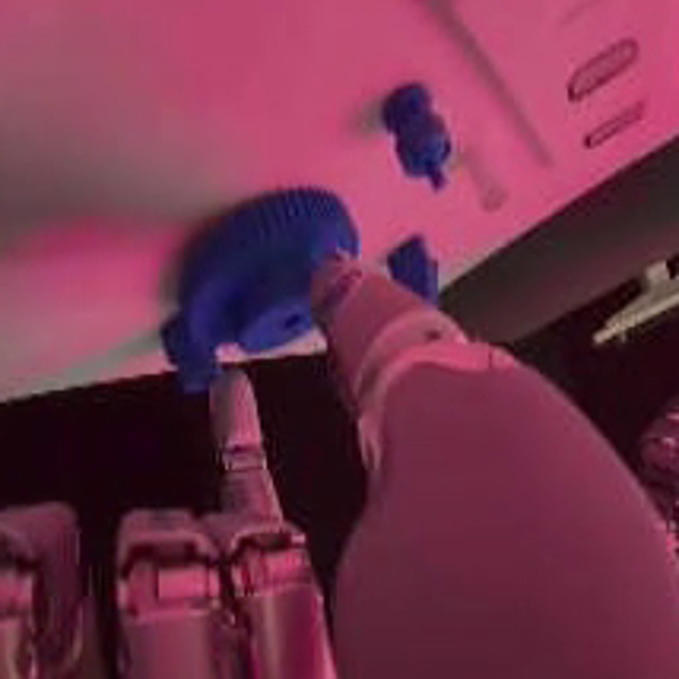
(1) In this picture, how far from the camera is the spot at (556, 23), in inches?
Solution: 3.4 inches.
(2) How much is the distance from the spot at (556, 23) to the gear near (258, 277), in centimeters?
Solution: 9.7 centimeters.
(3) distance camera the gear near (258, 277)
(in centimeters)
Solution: 12.9 centimeters.
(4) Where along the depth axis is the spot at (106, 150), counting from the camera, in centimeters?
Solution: 7.9 centimeters.
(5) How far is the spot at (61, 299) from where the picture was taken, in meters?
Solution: 0.111 meters.
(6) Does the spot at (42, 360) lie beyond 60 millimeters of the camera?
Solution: Yes.
